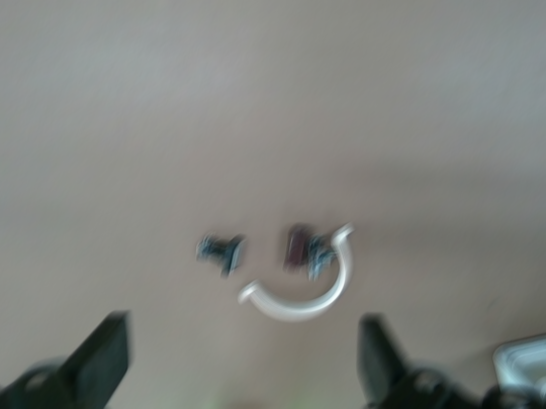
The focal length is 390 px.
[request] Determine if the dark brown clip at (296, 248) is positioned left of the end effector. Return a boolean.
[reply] False
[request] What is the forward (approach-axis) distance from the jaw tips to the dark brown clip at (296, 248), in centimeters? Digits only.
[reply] 42.4
